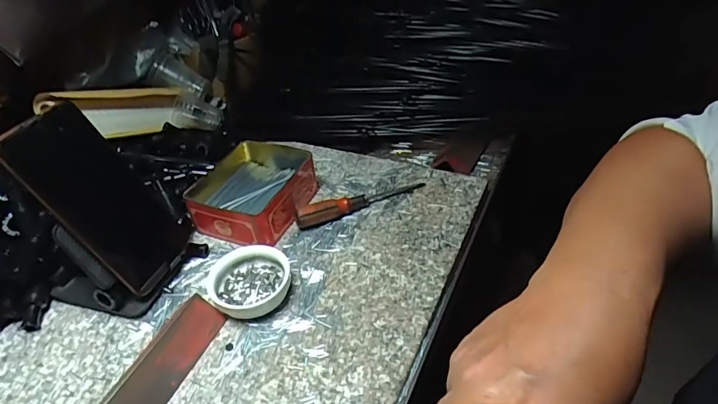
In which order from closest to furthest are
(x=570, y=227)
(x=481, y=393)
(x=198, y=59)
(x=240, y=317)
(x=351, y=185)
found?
(x=481, y=393) → (x=570, y=227) → (x=240, y=317) → (x=351, y=185) → (x=198, y=59)

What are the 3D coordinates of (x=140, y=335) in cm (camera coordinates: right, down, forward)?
(-19.2, 11.7, 40.0)

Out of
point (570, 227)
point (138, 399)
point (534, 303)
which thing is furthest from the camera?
point (138, 399)

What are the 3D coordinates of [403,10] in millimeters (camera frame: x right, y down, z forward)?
(64, -276, 656)

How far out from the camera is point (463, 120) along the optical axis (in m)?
0.596

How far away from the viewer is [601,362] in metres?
0.194

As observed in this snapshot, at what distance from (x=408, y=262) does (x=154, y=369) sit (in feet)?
0.769

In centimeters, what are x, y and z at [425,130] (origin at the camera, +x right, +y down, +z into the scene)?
(9.1, -9.8, 62.0)

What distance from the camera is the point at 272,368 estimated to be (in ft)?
1.187

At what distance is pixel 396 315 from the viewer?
39.0 cm

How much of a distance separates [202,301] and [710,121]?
0.409 meters

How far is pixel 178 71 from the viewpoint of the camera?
0.722 m

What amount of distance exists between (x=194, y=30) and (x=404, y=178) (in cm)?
43.7

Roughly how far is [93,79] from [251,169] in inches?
9.72

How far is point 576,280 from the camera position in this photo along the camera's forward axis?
0.224 meters

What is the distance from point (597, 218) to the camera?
10.48 inches

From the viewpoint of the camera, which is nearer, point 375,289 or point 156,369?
point 156,369

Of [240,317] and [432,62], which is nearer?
[240,317]

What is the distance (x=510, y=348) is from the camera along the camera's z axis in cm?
20.8

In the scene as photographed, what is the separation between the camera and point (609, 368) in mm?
193

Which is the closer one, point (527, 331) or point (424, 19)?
point (527, 331)

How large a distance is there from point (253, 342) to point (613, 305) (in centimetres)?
27.6

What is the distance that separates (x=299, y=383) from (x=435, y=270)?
0.521 feet
